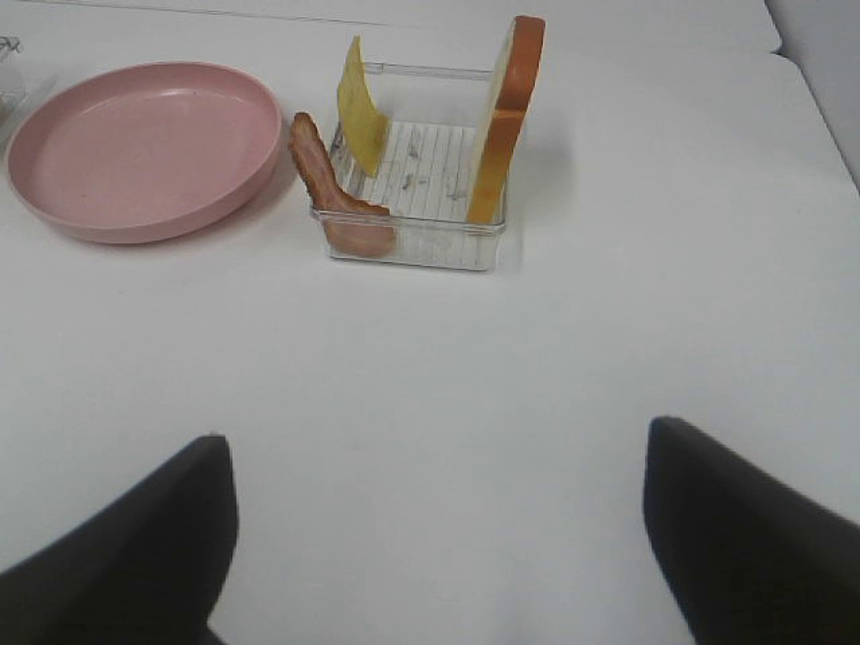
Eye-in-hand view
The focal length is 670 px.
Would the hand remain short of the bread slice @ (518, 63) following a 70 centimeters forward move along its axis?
No
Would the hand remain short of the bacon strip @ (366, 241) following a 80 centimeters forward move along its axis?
No
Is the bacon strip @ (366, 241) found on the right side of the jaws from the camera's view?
No
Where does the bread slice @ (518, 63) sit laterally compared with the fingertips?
59 millimeters right
